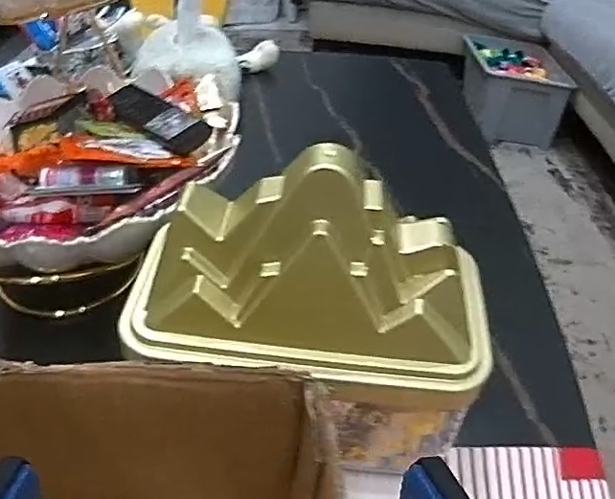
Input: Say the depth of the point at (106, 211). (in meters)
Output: ~0.420 meters
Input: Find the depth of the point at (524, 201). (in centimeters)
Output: ~136.4 centimeters
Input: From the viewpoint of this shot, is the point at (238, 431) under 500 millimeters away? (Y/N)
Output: Y
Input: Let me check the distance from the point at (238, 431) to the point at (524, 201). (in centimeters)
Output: ~125.7 centimeters
